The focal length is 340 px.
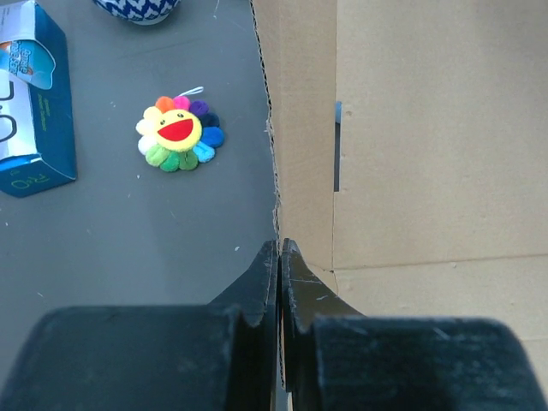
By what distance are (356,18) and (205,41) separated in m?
0.20

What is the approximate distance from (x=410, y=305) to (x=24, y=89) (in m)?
0.34

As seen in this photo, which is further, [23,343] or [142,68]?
[142,68]

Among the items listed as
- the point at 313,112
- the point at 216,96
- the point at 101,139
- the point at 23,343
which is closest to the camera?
the point at 313,112

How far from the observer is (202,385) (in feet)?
0.10

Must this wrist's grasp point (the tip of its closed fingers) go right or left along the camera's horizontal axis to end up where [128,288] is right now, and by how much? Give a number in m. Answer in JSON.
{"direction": "left", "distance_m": 0.110}

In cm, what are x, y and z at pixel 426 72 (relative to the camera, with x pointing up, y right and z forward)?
(8.5, 9.4, 21.1)

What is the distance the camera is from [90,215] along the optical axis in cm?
26.4

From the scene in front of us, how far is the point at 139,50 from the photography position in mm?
343

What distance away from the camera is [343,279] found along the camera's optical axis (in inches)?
9.18

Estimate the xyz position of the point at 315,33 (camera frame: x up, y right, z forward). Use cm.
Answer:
(9.6, 2.1, 18.6)

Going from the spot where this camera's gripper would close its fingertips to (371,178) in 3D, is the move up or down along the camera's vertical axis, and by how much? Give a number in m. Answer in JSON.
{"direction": "up", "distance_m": 0.038}

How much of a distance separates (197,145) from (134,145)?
6.0 cm

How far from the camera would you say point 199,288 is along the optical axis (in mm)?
243

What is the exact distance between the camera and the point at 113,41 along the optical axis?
34.8cm

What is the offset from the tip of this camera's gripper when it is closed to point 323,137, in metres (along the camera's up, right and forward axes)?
(0.061, 0.026, 0.056)

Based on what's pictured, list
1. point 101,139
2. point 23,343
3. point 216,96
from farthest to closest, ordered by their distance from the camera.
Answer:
point 216,96
point 101,139
point 23,343

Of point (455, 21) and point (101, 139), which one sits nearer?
point (455, 21)

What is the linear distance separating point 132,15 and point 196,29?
6.5 cm

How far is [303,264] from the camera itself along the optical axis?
0.373 ft

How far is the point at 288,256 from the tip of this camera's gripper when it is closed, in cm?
2.9

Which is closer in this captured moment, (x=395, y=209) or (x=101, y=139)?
(x=395, y=209)

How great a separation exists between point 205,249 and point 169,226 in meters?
0.04

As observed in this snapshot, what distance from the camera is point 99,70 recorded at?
33.0 cm

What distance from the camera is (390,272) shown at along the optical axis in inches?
9.28

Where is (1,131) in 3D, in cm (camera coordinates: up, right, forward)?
(5.4, -20.0, 23.9)

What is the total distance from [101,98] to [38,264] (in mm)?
162
